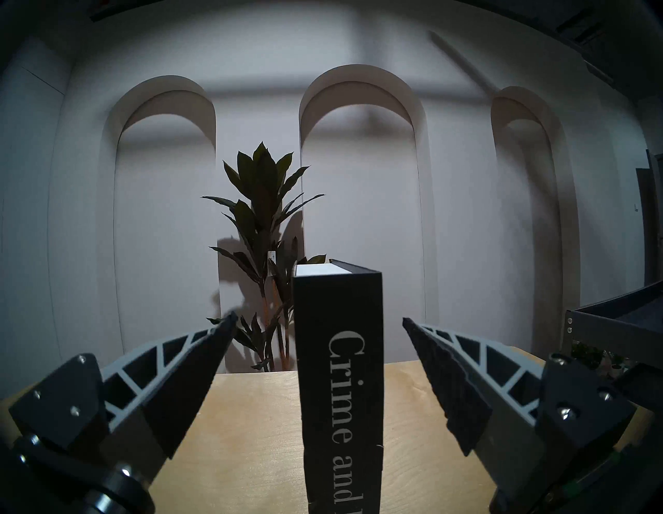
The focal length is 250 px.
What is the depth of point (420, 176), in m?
1.638
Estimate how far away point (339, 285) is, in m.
0.109
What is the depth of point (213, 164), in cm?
156.7
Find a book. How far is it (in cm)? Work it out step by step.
Position in the image: (339, 338)
Endpoints: (299, 388), (383, 386)
Size in pixels = √((383 − 299)² + (388 − 386)²) = 84 px
Physical size ≈ 3.9 cm
Depth = focal length × physical size ÷ size in pixels = 250 × 3.9 ÷ 84 = 11.6 cm
